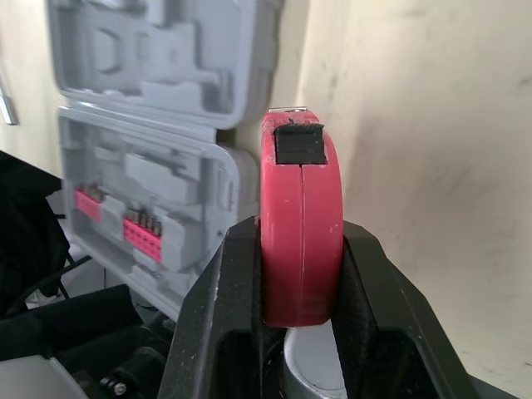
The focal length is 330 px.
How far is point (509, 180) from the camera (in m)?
0.11
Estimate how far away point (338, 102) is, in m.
0.14
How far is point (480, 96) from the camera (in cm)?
11.0
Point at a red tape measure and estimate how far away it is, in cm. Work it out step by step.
Position in the image: (295, 166)
Edges: (260, 218), (342, 218)
Apparent span = 342 - 260 = 82 px
Real span ≈ 1.8 cm
Distance from the camera = focal length · real span / apparent span = 330 · 1.8 / 82 = 7.2 cm
